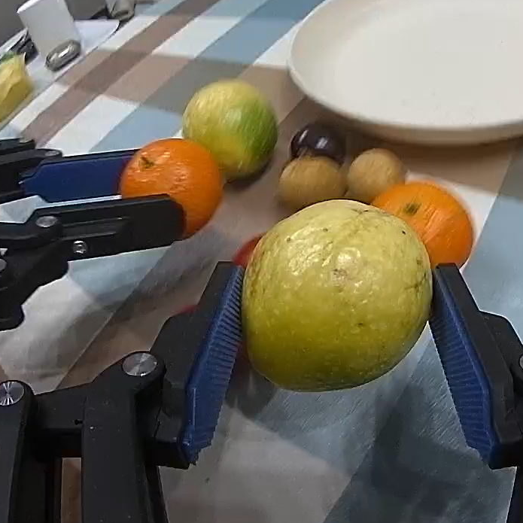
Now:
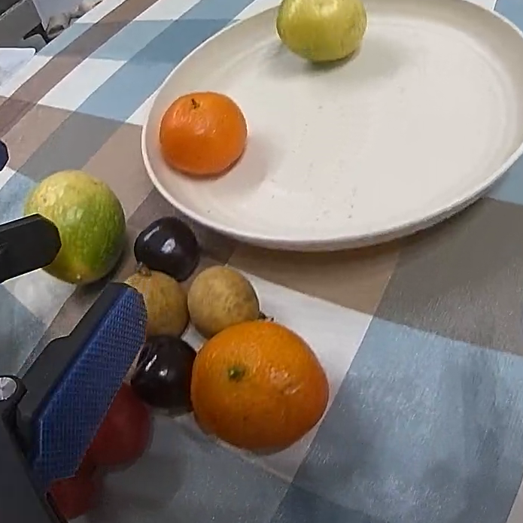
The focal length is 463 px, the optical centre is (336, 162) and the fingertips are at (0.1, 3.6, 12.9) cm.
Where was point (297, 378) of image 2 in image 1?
[454, 219]
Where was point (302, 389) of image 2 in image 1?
[460, 225]
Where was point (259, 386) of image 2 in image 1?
[428, 219]
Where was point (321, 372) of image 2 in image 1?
[469, 220]
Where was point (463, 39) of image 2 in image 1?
out of view
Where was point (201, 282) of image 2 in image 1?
[362, 159]
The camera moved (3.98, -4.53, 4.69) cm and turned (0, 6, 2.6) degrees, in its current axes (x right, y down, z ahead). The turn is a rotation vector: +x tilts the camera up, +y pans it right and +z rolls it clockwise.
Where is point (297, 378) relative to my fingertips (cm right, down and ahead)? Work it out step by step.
In image 1: (454, 219)
Lens distortion: too large to triangulate
Depth by eye ≈ 12.6 cm
Right of the camera ≈ -1.1 cm
Down from the camera ≈ 6.4 cm
From the fingertips = (right, down, depth) - fingertips = (-1.1, 6.4, 12.6) - (0.1, 3.6, 12.9) = (-1.2, 2.8, -0.3) cm
Between the fingers? no
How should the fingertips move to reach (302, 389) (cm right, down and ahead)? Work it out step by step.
In image 1: (460, 225)
Lens distortion: too large to triangulate
Depth by eye ≈ 12.5 cm
Right of the camera ≈ -1.0 cm
Down from the camera ≈ 6.7 cm
From the fingertips = (right, down, depth) - fingertips = (-1.0, 6.7, 12.5) - (0.1, 3.6, 12.9) = (-1.1, 3.1, -0.4) cm
Between the fingers? no
